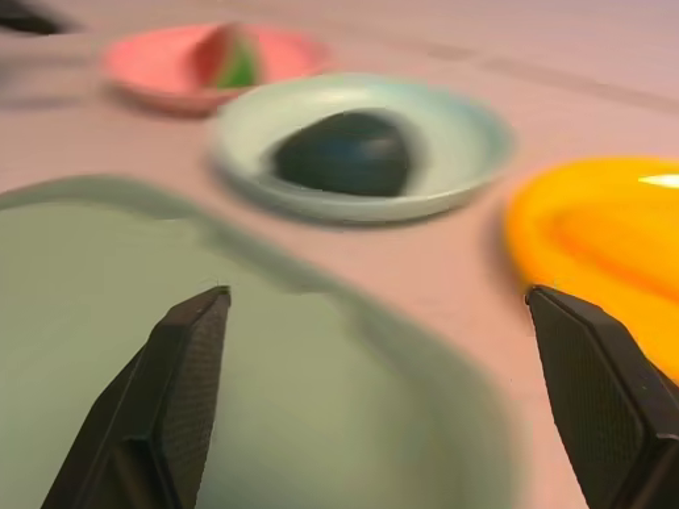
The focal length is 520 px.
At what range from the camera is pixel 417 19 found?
24.72 inches

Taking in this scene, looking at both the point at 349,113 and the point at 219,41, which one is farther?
the point at 219,41

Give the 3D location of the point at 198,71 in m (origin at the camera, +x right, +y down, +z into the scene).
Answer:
(-0.125, -0.162, 0.462)

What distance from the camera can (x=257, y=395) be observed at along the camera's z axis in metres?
0.20

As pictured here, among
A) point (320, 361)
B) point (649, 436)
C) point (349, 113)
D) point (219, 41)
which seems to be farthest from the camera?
point (219, 41)

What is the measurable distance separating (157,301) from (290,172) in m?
0.11

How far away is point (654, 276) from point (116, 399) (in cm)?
24.6

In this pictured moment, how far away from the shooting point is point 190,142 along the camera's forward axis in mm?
364

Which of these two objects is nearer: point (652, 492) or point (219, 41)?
point (652, 492)

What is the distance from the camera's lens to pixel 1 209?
11.39 inches

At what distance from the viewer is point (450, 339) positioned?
0.22m

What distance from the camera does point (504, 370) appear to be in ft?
0.70

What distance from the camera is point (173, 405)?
0.283ft

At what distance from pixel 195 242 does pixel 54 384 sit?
0.10 m

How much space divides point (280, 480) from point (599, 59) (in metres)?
0.53

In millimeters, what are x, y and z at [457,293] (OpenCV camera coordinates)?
(57, 19, 249)

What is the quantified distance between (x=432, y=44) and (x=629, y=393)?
0.53 metres

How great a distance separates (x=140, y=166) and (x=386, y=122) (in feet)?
0.54

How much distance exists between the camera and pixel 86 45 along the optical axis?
20.72 inches

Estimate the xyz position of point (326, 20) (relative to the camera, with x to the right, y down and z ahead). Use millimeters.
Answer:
(-15, -273, 612)

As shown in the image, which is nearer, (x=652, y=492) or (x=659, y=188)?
(x=652, y=492)

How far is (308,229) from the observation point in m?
0.29

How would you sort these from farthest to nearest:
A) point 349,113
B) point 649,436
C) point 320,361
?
point 349,113
point 320,361
point 649,436
